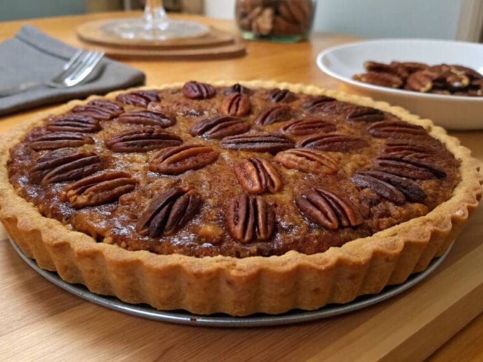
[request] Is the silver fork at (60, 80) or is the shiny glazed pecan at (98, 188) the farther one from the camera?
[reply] The silver fork.
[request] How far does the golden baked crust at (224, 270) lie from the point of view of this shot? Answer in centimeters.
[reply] 32.1 cm.
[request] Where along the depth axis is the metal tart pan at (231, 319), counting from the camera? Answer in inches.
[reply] 12.9 in.
